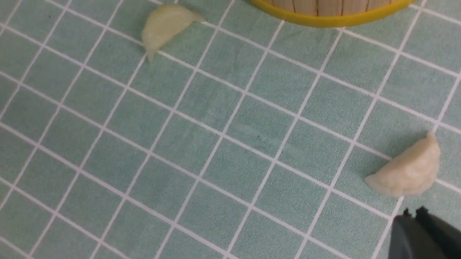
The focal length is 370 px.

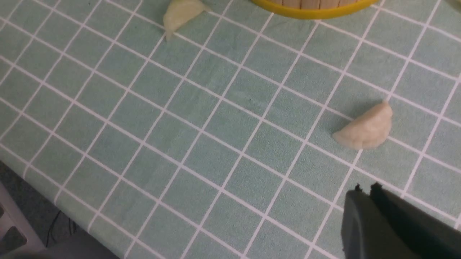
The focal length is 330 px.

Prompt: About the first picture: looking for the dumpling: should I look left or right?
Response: right

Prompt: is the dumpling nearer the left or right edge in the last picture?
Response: right

